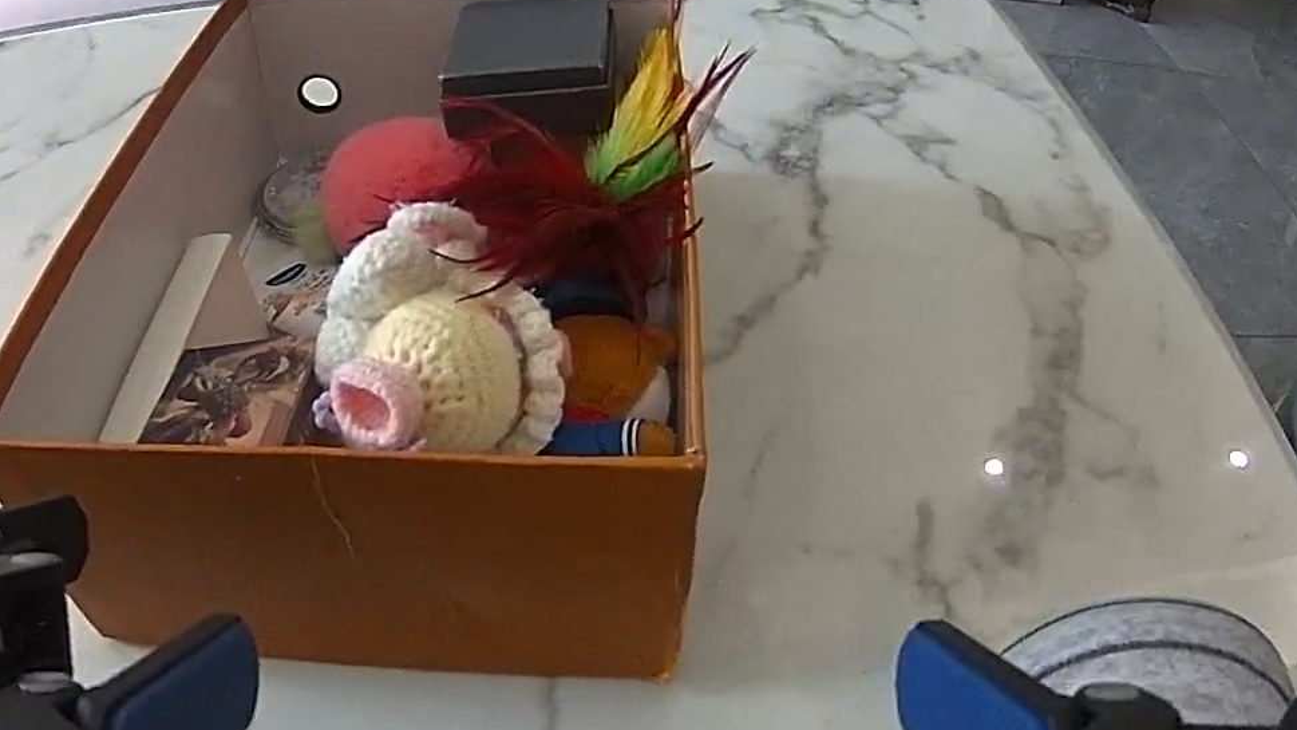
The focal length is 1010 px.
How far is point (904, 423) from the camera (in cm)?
40.5
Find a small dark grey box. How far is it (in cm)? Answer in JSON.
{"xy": [534, 58], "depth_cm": 40.7}
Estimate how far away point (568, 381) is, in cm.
33.1
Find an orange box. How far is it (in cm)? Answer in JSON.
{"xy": [542, 565], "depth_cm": 27.7}
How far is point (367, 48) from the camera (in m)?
0.471
